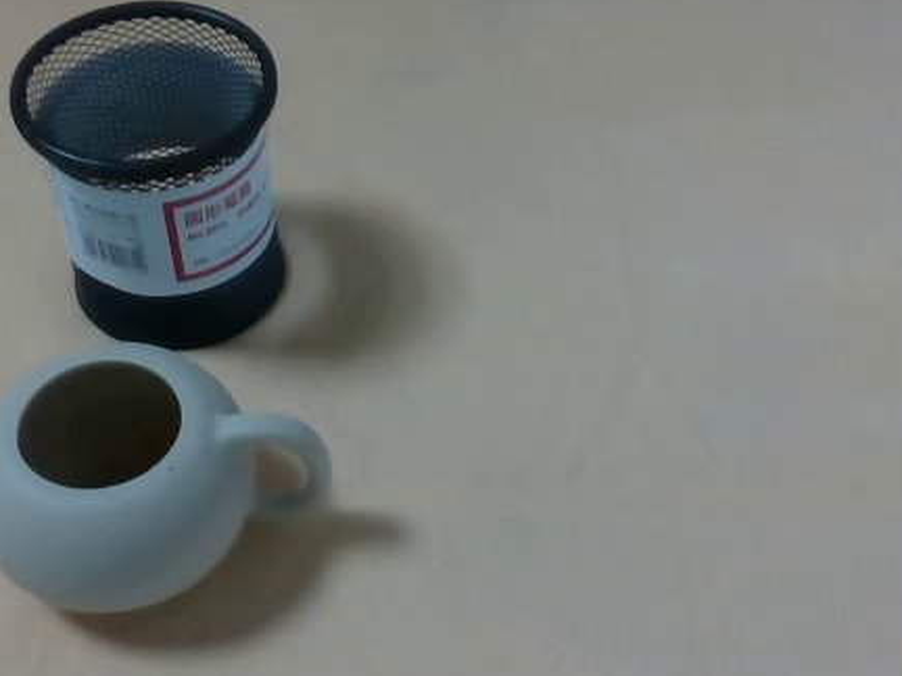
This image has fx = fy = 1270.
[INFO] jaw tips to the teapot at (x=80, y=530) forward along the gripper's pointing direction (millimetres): 221
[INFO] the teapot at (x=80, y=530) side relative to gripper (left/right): left
